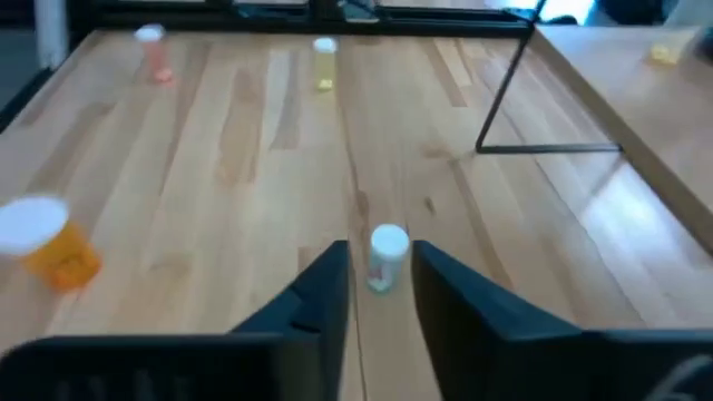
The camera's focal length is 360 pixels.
Prompt: If you reflected this image in a mirror held along its bottom edge, would the reflection show the bottle located at (390, 240) to the right or left of the white cap located at (36, 215)?
Response: right

Prompt: If you cut out the bottle located at (390, 240) and the white cap located at (36, 215) and pasted them in a row keeping their left-to-right order, which would be leftmost, the bottle located at (390, 240) or the white cap located at (36, 215)?
Response: the white cap

